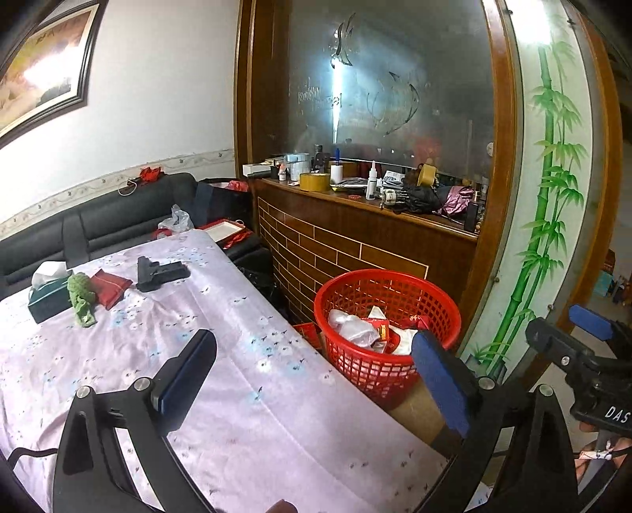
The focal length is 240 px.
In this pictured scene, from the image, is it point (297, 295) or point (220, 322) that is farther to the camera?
point (297, 295)

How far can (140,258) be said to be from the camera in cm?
48.2

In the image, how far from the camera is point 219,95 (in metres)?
1.369

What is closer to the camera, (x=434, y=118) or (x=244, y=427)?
(x=244, y=427)

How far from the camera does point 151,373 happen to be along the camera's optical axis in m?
0.237

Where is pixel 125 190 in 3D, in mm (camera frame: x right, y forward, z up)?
(-1186, 1127, 457)

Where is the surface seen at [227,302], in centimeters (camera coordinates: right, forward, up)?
(-14.3, 37.7, -6.5)

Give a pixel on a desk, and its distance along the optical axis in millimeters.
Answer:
[245,395], 233 millimeters

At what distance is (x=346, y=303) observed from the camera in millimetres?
405

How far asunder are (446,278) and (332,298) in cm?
33.0

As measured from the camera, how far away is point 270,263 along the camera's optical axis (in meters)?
1.191

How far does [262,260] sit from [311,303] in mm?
345

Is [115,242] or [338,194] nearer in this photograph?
[338,194]

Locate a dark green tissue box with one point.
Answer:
(46, 292)

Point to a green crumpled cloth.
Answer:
(82, 298)

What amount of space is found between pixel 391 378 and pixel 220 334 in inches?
9.41

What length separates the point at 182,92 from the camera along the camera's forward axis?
3.929 feet

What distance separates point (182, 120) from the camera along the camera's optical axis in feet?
4.267

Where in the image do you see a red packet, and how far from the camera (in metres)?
(113,285), 0.371 metres

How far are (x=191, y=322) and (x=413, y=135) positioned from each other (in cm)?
73.5

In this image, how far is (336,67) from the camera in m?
0.728
